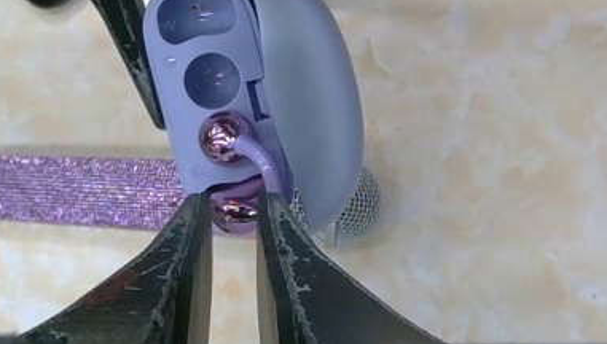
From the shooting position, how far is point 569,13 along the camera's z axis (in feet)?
1.367

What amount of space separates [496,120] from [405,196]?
0.229ft

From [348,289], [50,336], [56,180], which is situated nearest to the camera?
[50,336]

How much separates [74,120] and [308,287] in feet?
1.151

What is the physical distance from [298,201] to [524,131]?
29.2cm

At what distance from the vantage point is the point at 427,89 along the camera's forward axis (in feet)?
1.353

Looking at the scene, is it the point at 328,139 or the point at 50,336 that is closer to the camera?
the point at 50,336

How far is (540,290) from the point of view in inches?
15.75

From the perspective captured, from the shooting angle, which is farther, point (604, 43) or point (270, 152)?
point (604, 43)

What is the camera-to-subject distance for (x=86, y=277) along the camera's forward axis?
1.321 ft

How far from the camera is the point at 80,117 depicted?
0.413m

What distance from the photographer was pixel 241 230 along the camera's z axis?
0.166 meters

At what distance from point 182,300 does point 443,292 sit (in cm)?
32.7

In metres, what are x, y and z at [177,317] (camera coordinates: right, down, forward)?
(-0.015, 0.018, 0.085)

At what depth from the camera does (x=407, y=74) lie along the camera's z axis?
413mm

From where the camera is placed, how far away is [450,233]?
1.324 feet

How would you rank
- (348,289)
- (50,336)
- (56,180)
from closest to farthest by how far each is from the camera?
(50,336)
(348,289)
(56,180)

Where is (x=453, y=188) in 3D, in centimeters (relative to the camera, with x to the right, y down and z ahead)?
(8.5, 0.9, 40.6)

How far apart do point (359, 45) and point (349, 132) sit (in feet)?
0.912

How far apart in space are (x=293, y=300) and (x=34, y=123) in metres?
0.365

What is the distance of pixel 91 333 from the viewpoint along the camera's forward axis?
0.076 m

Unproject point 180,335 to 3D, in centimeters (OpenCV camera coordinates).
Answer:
(-1.5, 1.9, 8.2)
